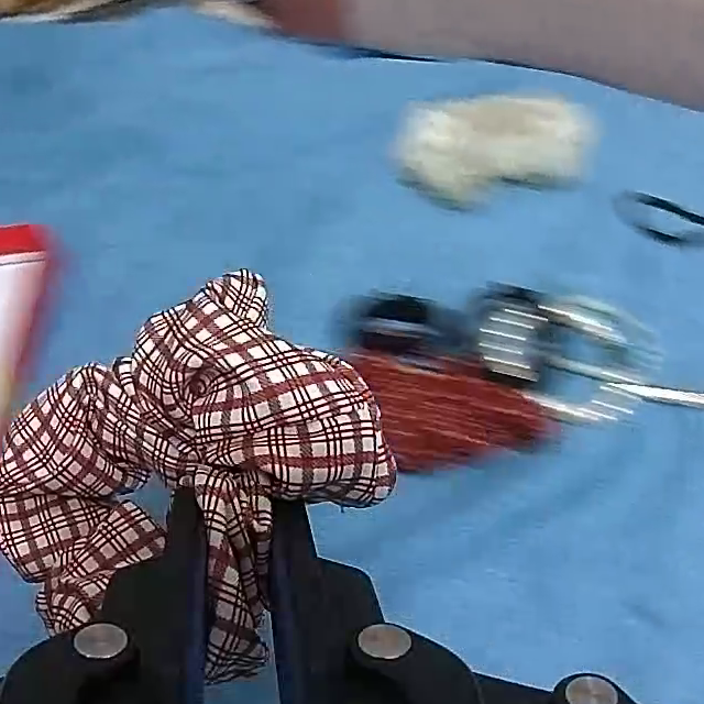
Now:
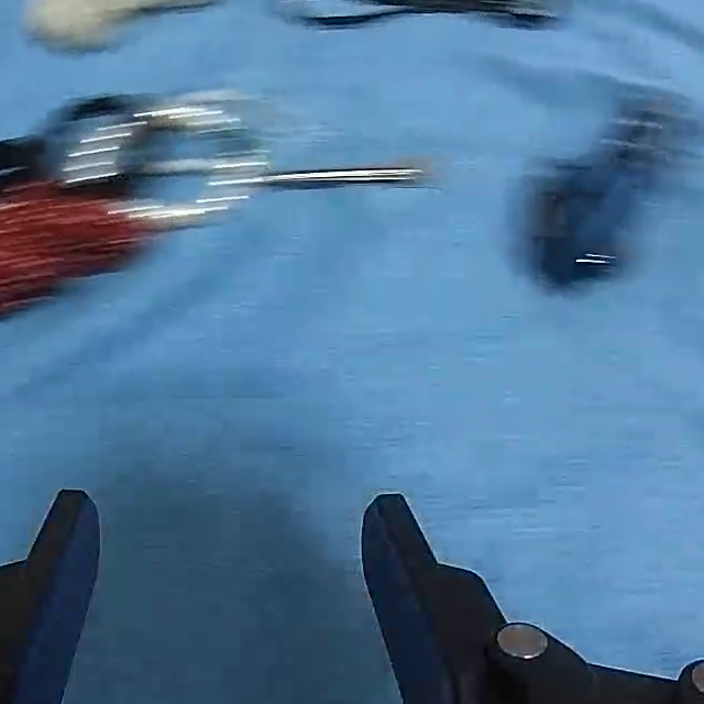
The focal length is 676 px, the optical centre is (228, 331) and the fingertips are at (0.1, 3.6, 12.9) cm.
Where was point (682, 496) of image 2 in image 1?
out of view
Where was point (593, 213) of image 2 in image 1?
out of view
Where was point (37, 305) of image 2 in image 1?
[457, 467]
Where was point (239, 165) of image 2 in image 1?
[621, 376]
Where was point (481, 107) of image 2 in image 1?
out of view
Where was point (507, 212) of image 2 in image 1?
out of view
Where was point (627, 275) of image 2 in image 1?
out of view
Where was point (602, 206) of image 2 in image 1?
out of view
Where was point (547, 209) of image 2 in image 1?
out of view
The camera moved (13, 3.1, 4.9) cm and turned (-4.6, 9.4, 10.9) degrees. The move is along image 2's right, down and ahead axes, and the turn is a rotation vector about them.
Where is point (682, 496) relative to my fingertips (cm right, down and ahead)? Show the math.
Same point in image 1: out of view, so can't triangulate
Depth by eye ≈ 16.0 cm
Right of the camera ≈ 13.2 cm
Down from the camera ≈ 4.8 cm
From the fingertips = (right, down, depth) − fingertips = (13.2, 4.8, 16.0) − (0.1, 3.6, 12.9) = (13.1, 1.2, 3.1) cm
Is that point where the fingertips would close? no
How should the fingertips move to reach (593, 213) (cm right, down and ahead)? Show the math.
Same point in image 1: out of view, so can't triangulate
Depth by eye ≈ 18.8 cm
Right of the camera ≈ 11.5 cm
Down from the camera ≈ -3.7 cm
From the fingertips = (right, down, depth) − fingertips = (11.5, -3.7, 18.8) − (0.1, 3.6, 12.9) = (11.4, -7.3, 5.9) cm
Is that point where the fingertips would close? no
